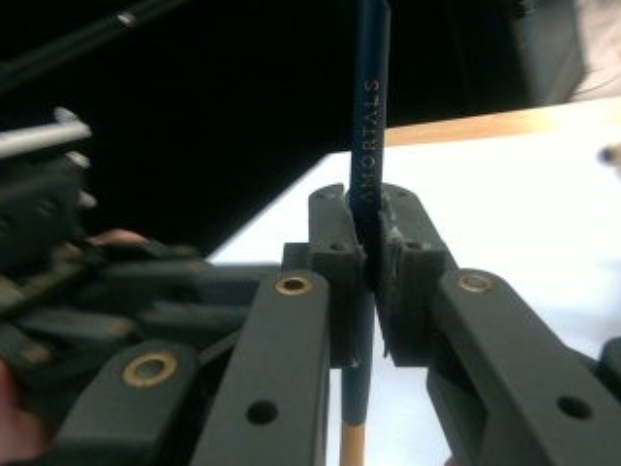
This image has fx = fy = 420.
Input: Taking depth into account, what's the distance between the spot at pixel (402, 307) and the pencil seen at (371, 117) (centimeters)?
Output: 4.3 centimeters
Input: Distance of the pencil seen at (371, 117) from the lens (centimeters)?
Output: 9.5 centimeters
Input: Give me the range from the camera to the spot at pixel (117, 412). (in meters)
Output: 0.051 meters
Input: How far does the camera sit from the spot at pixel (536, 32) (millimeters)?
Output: 1456 millimeters
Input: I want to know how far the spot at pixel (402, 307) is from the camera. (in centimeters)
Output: 8.2 centimeters
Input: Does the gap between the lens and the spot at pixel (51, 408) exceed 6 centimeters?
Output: yes
